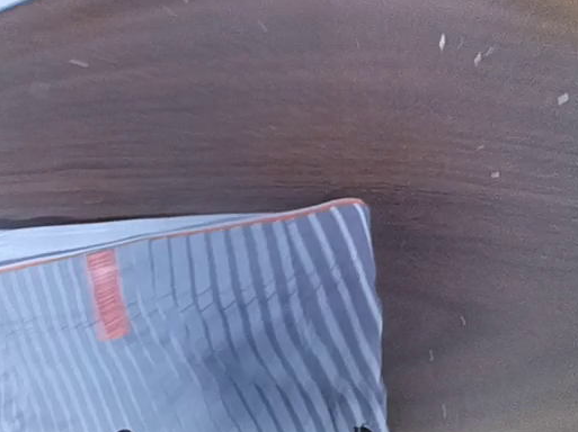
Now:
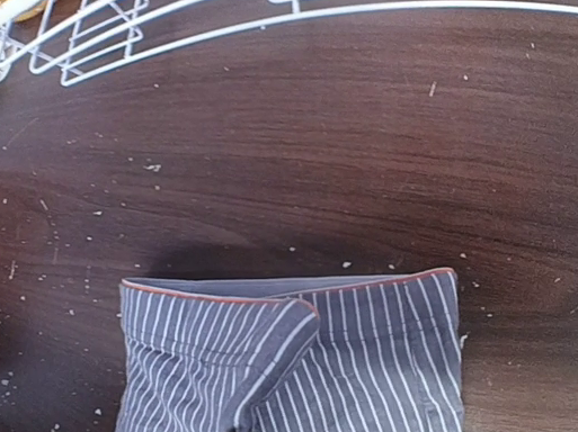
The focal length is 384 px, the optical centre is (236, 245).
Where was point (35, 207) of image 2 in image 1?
out of view
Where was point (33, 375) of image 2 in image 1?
out of view
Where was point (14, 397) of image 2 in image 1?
out of view
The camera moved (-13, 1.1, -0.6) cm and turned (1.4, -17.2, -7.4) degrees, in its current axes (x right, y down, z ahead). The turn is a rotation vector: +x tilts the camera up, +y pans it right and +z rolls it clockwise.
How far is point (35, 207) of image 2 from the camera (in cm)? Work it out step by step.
In image 1: out of view, so can't triangulate
Estimated depth ≈ 27.1 cm
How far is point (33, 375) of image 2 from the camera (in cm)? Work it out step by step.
In image 1: out of view, so can't triangulate
Estimated depth ≈ 25.4 cm
